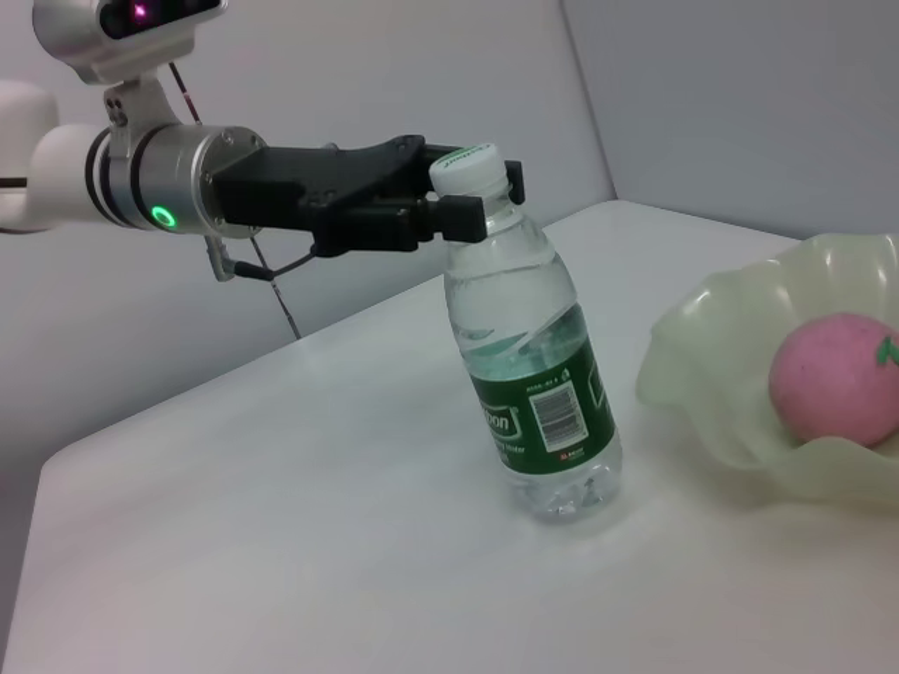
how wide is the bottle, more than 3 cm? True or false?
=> true
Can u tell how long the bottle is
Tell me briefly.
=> My estimate is 18.2 cm.
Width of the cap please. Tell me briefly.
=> Approximately 3.1 cm.
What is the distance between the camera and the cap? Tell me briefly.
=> 35.4 cm, roughly.
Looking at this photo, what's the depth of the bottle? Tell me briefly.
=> It's about 37.1 cm away.
